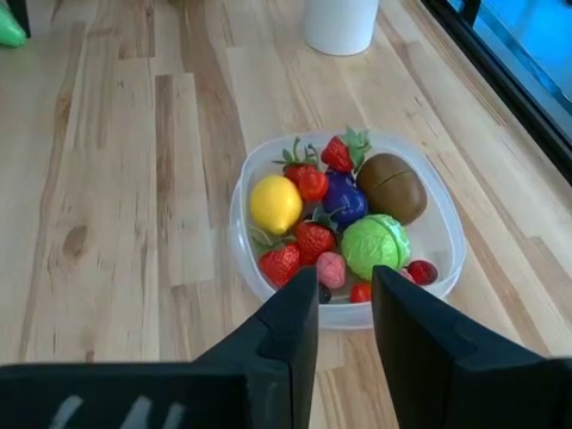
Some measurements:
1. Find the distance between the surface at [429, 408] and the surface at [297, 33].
Around 0.554 metres
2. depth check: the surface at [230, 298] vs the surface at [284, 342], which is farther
The surface at [230, 298]
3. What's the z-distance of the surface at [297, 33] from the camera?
Around 0.540 metres
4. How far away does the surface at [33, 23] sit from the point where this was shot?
Around 0.529 metres
